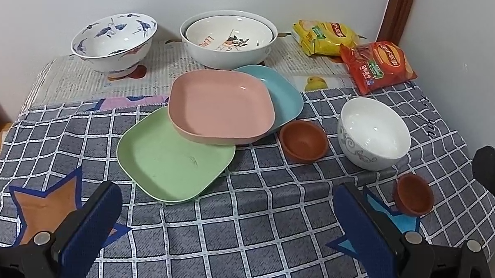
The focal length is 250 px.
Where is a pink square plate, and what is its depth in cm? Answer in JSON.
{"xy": [220, 109], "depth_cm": 37.4}
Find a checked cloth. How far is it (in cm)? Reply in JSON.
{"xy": [232, 257], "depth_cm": 25.2}
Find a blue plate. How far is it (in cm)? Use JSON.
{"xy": [280, 93], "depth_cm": 43.5}
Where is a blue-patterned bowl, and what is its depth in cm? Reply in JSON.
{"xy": [114, 42], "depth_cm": 51.9}
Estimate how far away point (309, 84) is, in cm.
47.6
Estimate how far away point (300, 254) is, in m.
0.254
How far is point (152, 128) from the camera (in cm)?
36.8
